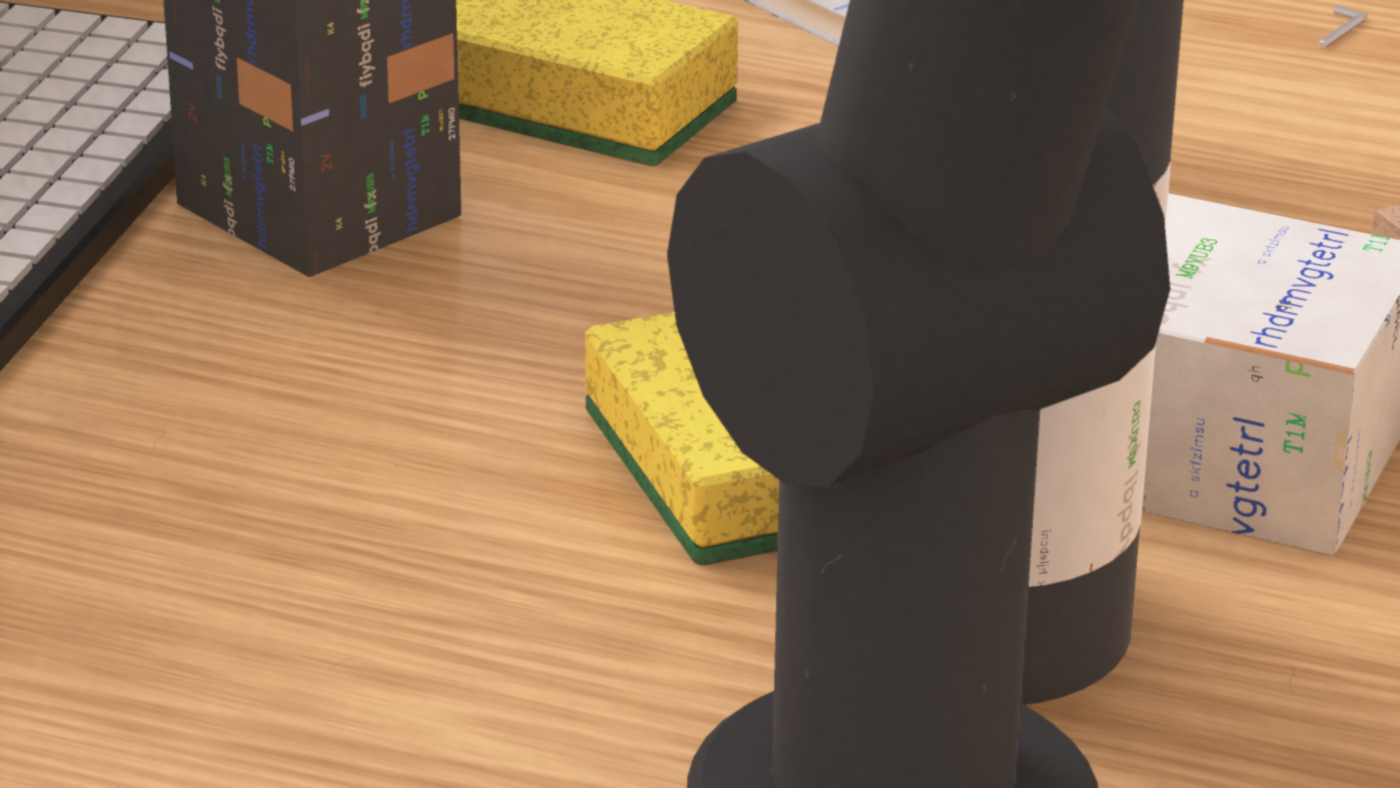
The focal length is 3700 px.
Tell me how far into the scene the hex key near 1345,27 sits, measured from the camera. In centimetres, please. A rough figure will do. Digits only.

144

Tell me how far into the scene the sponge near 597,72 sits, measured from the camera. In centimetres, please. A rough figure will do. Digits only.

133

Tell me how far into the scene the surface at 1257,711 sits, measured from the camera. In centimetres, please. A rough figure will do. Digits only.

104

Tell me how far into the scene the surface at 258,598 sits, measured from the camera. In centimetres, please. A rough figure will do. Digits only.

109

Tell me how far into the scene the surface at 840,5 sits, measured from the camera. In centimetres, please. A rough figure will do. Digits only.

143

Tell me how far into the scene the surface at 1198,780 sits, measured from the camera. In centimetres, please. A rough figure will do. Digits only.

101

